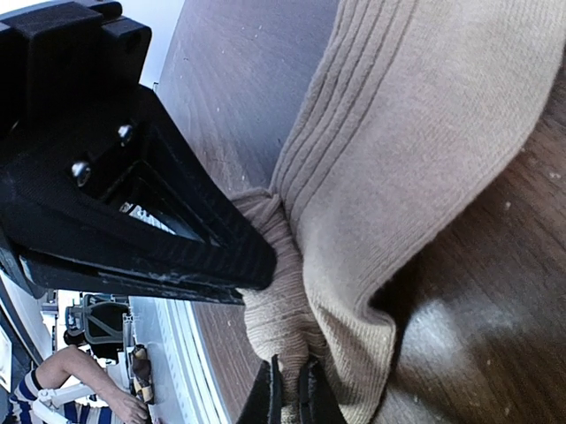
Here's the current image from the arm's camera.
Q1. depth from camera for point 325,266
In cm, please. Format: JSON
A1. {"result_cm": 8}

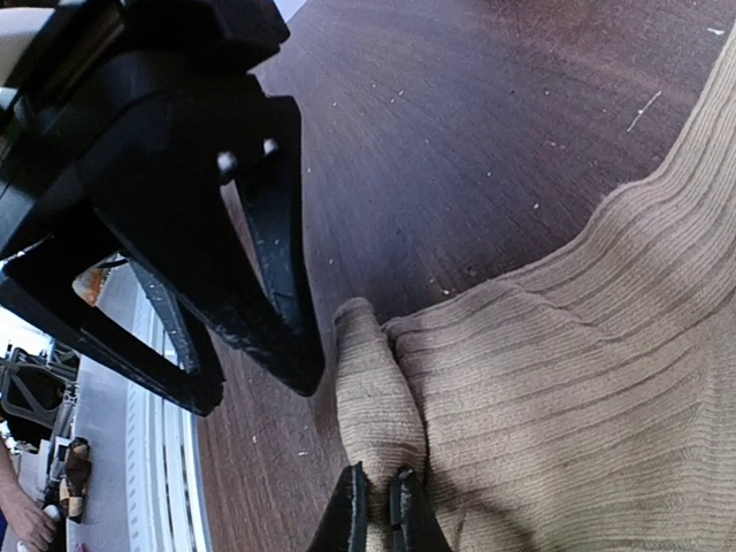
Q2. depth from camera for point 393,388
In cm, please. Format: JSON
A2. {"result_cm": 10}

